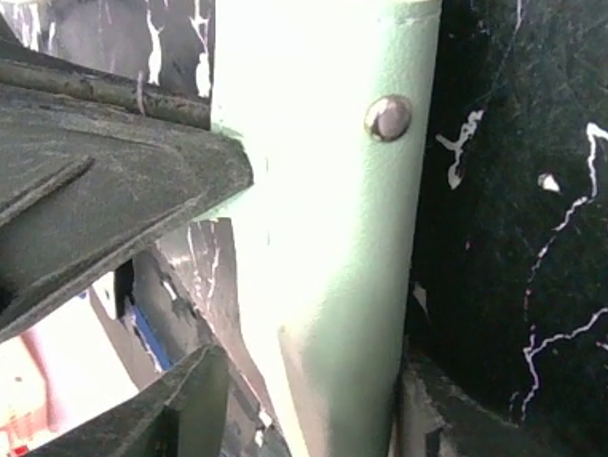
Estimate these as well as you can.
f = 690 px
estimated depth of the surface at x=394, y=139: 102 mm.
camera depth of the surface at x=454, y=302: 133 mm.
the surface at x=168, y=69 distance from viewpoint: 220 mm.
